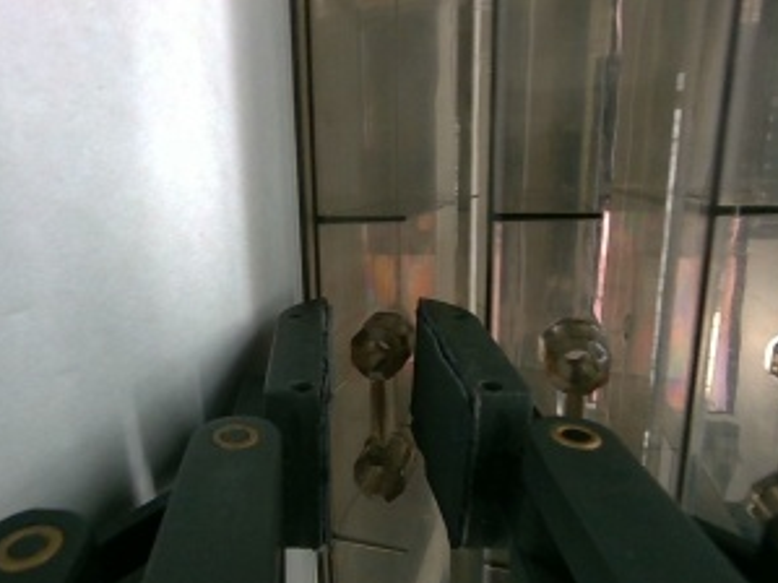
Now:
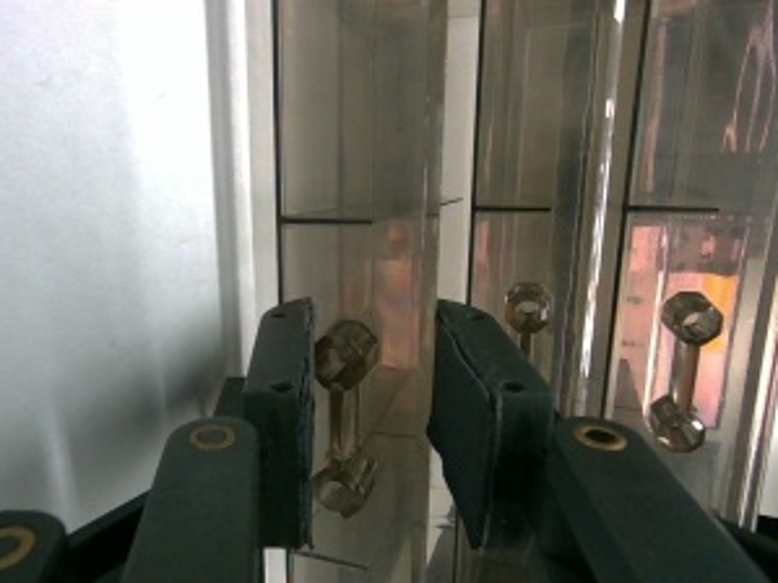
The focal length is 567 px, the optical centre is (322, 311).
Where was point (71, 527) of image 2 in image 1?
on the gripper
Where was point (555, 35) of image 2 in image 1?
out of view
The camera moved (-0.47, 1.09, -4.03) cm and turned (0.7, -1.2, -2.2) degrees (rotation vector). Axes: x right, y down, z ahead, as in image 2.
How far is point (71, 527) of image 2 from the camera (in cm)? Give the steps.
Same point in image 1: it moves with the camera, so can't triangulate
Estimated depth ≈ 7.4 cm
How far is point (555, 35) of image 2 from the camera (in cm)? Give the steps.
Same point in image 1: out of view, so can't triangulate
Estimated depth ≈ 12.6 cm
